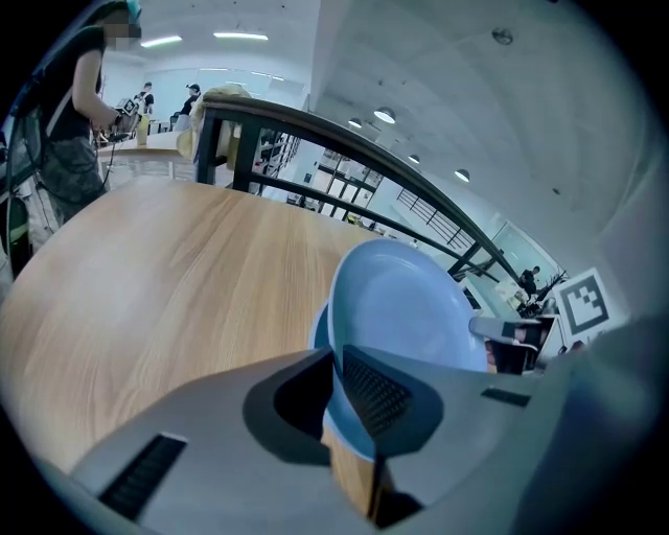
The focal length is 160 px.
Checking the spot at pixel <400, 205> against the plate at <408, 304>, the one with less depth is the plate at <408, 304>.
The image puts the spot at pixel <407, 130> at a depth of 396 centimetres.
From the plate at <408, 304> to the spot at pixel <381, 272> it is 5 centimetres.
